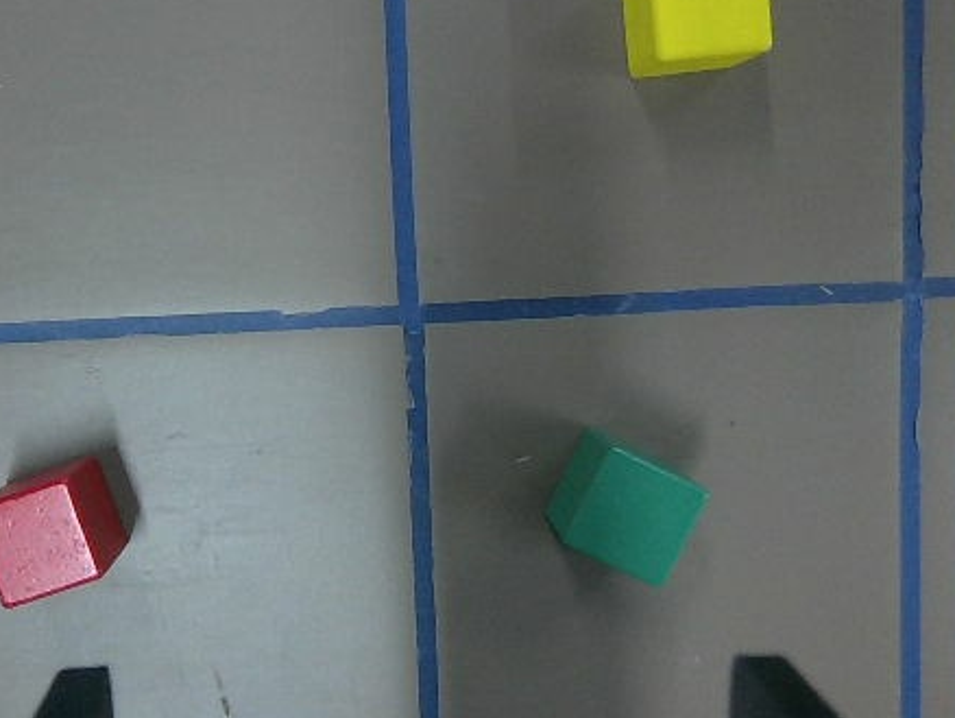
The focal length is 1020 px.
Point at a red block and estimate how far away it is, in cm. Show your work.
Pixel: (51, 533)
Edge pixels: (29, 478), (71, 586)
Size in pixels = √((71 - 29)² + (586 - 478)²) = 116 px
Physical size ≈ 5.1 cm
Depth = focal length · physical size / size in pixels = 1020 · 5.1 / 116 = 44.8 cm
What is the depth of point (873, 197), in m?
0.468
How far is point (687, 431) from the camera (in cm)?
48.6
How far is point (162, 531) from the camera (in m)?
0.500
